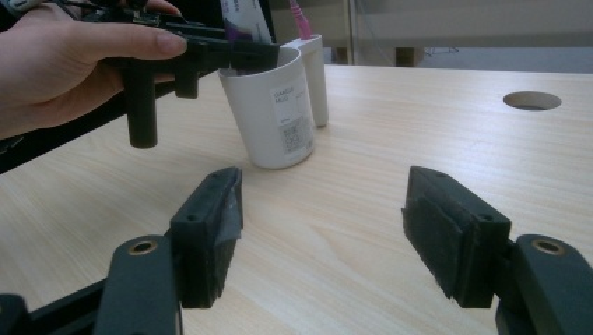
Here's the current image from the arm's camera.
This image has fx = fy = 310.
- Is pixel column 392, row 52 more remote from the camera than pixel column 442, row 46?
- yes
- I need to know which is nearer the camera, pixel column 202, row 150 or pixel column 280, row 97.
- pixel column 280, row 97
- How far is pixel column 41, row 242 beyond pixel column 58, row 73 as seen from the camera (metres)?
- 0.078 m
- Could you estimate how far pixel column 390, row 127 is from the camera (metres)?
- 0.323 m
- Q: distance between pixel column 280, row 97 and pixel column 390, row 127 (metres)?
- 0.136 m
